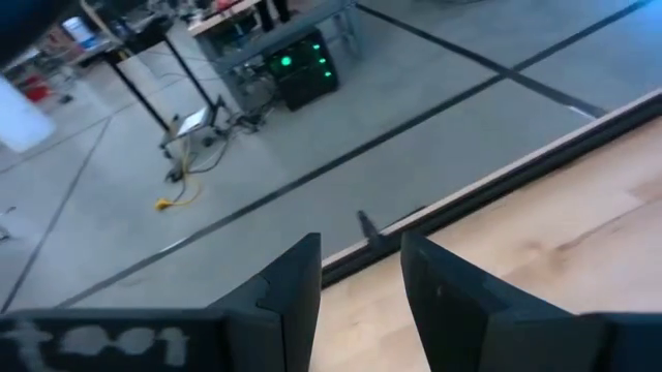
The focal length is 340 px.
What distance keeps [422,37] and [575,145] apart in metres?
2.737

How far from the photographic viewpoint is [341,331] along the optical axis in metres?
0.403

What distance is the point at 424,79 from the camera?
7.832 feet

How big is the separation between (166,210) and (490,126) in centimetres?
225.4

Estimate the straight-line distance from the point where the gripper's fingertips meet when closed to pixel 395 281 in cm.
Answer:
33.6

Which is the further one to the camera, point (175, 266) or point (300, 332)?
point (175, 266)

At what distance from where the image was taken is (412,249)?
0.306 feet

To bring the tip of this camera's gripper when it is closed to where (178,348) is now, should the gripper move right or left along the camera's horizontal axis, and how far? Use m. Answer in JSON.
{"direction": "left", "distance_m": 0.027}

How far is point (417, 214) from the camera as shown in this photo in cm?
47.0

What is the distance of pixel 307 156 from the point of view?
89.54 inches

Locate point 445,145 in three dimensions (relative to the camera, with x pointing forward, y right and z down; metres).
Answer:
(1.830, 0.613, -0.242)

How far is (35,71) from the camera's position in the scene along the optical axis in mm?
4757

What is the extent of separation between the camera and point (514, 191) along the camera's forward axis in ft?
1.479

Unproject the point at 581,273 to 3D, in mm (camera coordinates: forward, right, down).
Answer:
(350, 262, 89)

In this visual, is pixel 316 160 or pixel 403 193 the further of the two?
pixel 316 160

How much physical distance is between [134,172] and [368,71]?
235.2 cm

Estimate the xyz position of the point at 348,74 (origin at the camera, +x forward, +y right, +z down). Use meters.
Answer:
(2.903, 0.130, -0.993)

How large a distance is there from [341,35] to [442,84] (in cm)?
134.3

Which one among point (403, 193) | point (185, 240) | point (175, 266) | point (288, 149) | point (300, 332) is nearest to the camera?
point (300, 332)

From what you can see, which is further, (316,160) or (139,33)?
(139,33)

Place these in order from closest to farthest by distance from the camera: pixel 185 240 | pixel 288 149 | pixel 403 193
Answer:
pixel 403 193, pixel 185 240, pixel 288 149

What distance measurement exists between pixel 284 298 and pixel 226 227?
2117 millimetres

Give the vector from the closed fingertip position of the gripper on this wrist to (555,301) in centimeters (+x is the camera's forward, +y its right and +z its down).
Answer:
(23.1, 21.8, 9.6)

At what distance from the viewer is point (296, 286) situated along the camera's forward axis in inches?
2.69

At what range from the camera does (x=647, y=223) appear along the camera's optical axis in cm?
36.0

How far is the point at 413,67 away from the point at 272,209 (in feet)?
5.032

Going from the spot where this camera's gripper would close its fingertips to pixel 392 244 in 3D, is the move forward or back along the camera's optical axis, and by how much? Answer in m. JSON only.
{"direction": "forward", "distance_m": 0.338}
